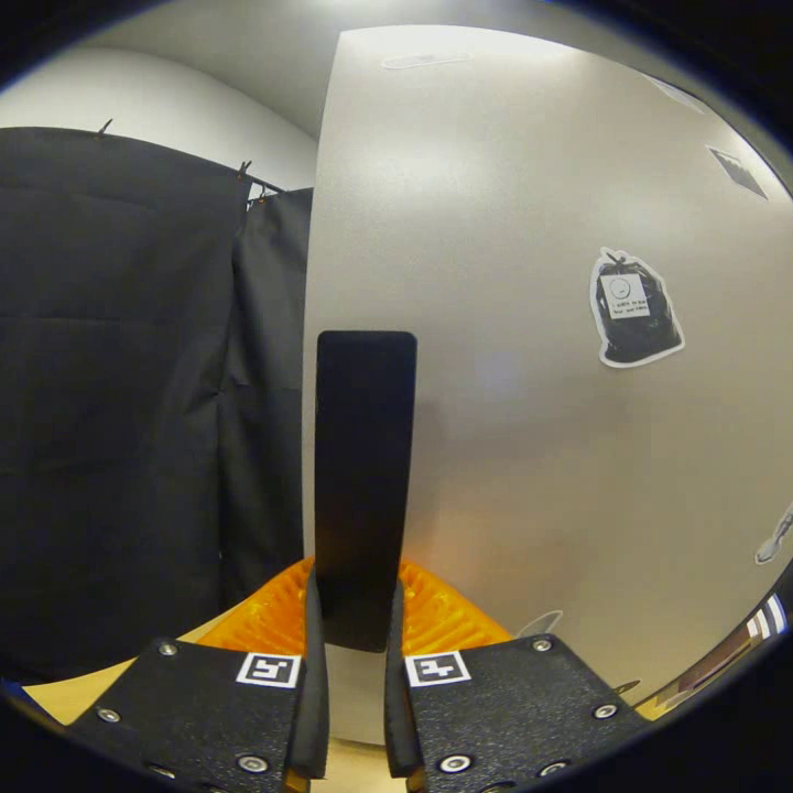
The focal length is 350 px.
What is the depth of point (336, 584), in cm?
11.9
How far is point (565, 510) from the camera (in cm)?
13.0
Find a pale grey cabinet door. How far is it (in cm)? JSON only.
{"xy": [550, 441], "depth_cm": 13.2}
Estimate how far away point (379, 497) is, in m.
0.114
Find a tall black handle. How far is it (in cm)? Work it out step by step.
Position in the image: (364, 484)
Edge pixels: (314, 489), (406, 493)
Apparent size = √((406 − 314)² + (493 − 489)²) = 92 px
Actual size ≈ 3.2 cm
Distance = focal length × actual size ÷ apparent size = 350 × 3.2 ÷ 92 = 12.2 cm
